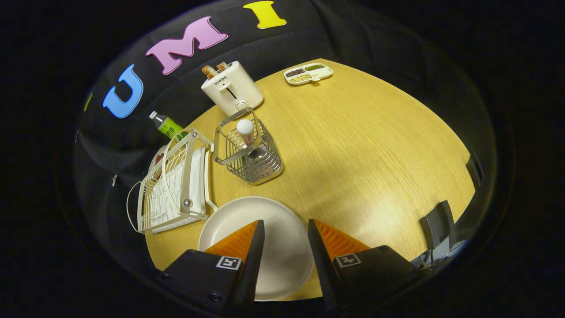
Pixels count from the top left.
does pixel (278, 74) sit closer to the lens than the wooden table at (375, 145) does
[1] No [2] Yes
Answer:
1
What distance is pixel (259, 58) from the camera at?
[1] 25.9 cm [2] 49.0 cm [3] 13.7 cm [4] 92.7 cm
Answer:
2
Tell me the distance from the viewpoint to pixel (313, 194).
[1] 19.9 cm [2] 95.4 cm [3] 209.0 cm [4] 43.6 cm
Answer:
1
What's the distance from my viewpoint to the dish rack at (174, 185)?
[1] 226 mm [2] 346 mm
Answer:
2
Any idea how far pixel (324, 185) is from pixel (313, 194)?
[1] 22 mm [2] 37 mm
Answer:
1
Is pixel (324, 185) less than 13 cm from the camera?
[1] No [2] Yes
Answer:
1
